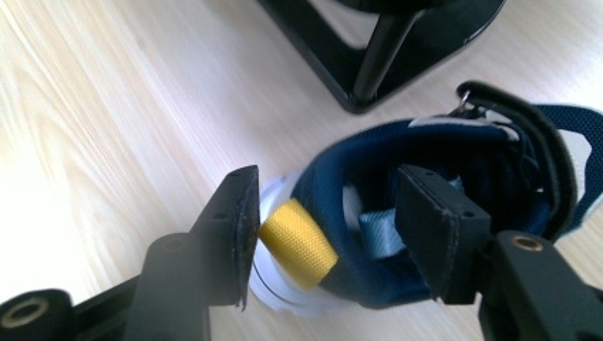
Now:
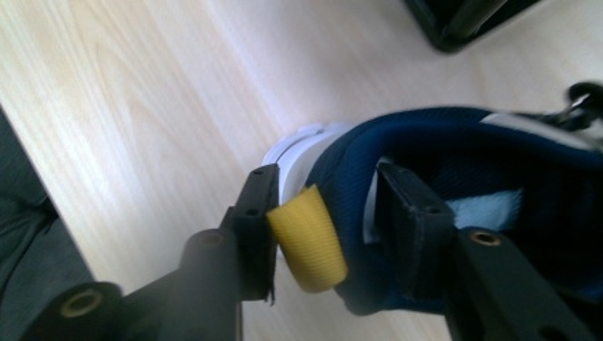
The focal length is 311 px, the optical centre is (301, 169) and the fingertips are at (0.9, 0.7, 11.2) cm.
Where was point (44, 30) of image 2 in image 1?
out of view
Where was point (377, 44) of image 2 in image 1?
[298, 108]
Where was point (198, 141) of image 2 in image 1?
[133, 200]
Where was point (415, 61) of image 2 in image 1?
[332, 122]
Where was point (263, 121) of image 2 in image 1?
[197, 177]
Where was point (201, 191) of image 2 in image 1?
[135, 250]
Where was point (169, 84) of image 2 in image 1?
[109, 149]
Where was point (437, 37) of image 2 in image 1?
[346, 101]
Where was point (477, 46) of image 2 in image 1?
[381, 108]
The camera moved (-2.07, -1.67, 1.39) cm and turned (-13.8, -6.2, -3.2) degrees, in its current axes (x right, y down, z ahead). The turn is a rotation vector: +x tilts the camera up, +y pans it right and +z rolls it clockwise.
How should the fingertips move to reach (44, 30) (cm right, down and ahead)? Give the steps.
In image 1: out of view, so can't triangulate
Depth ≈ 19.1 cm
Right of the camera ≈ -15.9 cm
Down from the camera ≈ -8.7 cm
Offset = (right, down, depth) - fingertips = (-15.9, -8.7, 19.1) - (0.9, 0.7, 11.2) = (-16.8, -9.4, 7.9) cm
Would closing now pinch that exact spot? no
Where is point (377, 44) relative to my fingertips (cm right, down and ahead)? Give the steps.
In image 1: (298, 108)
Lens distortion: small
Corrected for the turn = (298, 108) rotated by (13.8, 6.2, 3.2) degrees = (339, 25)
Disparity in x = 339 - 377 = -38 px
Pixels from centre = 339 - 301 = 38 px
Depth = (focal length · move right - pixels from centre · move ahead) / disparity = (311 · (-2.07) - 38 · 1.39) / (-38) = (-643.77 - 52.82) / (-38) = -696.59 / (-38) = 18.3 cm
Right of the camera = (x - centre x) · depth / focal length = (377 - 301) · 18.3 / 311 = 4.5 cm
Down from the camera = (y - centre y) · depth / focal length = (44 - 169) · 18.3 / 311 = -7.4 cm
Offset = (right, down, depth) - fingertips = (4.5, -7.4, 18.3) - (0.9, 0.7, 11.2) = (3.6, -8.1, 7.1) cm
Would closing now pinch that exact spot? no
